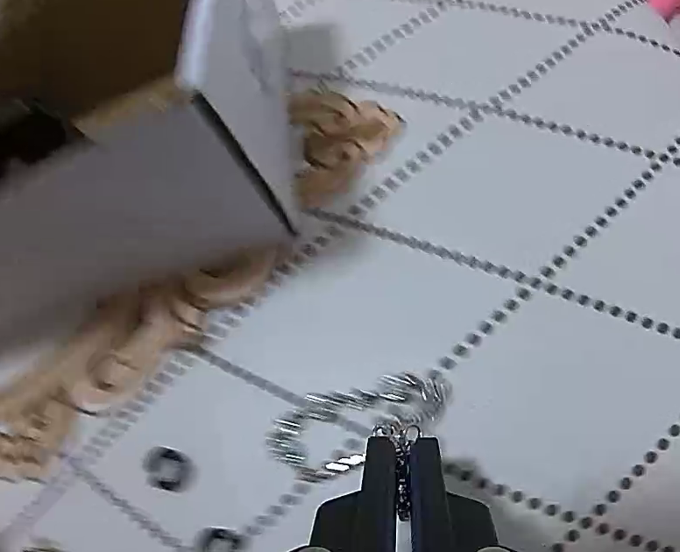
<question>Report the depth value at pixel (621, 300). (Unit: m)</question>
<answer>0.135 m</answer>
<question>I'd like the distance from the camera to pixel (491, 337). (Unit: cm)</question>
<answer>14.2 cm</answer>
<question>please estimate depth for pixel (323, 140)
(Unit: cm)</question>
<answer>19.0 cm</answer>
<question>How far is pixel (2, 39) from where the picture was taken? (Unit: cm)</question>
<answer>19.4 cm</answer>
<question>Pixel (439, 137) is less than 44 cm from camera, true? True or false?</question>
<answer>true</answer>
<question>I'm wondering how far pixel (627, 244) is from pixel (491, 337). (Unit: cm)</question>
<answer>5.0 cm</answer>
